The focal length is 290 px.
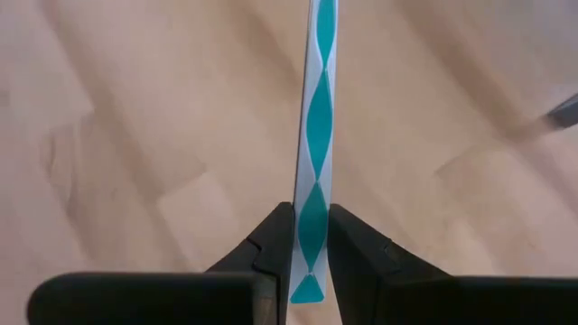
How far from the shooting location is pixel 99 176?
195mm

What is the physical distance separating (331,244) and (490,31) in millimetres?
263

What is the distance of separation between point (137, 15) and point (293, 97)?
13.6 cm

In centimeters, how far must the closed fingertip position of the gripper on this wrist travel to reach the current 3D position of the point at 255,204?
9.6

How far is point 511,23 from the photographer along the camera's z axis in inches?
9.97

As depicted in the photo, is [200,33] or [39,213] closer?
[39,213]

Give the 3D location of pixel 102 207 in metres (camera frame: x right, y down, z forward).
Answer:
(-0.121, 0.028, 0.191)

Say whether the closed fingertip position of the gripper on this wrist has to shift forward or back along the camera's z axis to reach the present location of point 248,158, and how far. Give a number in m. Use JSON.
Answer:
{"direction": "forward", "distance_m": 0.097}

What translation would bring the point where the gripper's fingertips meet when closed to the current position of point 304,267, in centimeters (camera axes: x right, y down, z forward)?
(-0.5, 1.5, -1.4)

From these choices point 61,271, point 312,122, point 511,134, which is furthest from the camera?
point 511,134

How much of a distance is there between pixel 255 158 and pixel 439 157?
138 millimetres

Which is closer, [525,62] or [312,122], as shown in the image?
[312,122]

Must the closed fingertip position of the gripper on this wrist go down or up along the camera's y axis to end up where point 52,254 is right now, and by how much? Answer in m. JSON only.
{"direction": "down", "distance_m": 0.038}

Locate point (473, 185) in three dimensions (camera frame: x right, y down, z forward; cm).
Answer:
(14.0, 1.6, 21.7)

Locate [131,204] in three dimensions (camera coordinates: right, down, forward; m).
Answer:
(-0.103, 0.026, 0.193)

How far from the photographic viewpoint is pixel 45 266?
0.591ft

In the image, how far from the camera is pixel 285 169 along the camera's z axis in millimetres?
207

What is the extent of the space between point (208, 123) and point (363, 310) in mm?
168

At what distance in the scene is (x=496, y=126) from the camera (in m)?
0.229

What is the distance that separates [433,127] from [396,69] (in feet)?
0.178

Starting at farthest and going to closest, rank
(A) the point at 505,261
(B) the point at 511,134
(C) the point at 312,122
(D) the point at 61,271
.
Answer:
(B) the point at 511,134 > (A) the point at 505,261 > (D) the point at 61,271 > (C) the point at 312,122

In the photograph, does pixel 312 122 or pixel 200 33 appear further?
pixel 200 33

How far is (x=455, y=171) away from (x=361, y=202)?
7.8 cm

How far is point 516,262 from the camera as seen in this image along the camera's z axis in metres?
0.207

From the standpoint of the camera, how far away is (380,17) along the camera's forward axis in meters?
0.242

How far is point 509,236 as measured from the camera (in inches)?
8.27

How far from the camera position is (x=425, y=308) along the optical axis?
0.051m
